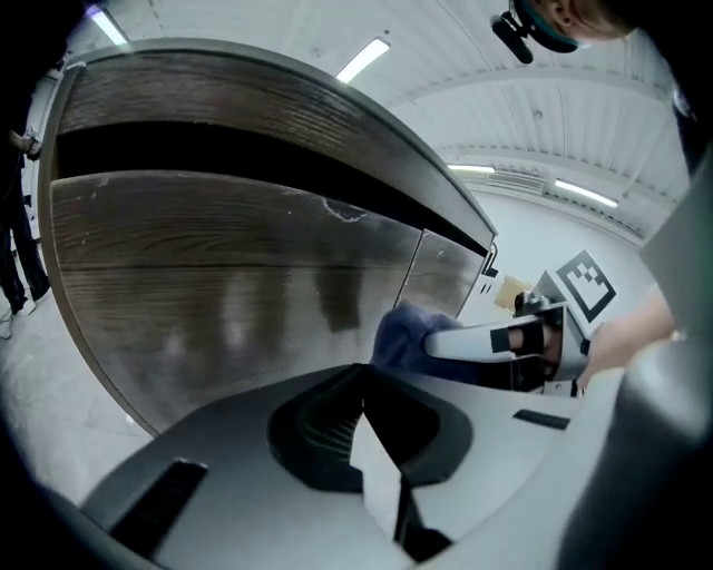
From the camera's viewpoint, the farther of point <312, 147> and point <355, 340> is point <355, 340>.
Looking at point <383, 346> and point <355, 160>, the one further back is point <383, 346>.
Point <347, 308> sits 7.8 inches from the camera.
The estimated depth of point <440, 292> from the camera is 13.5 inches.
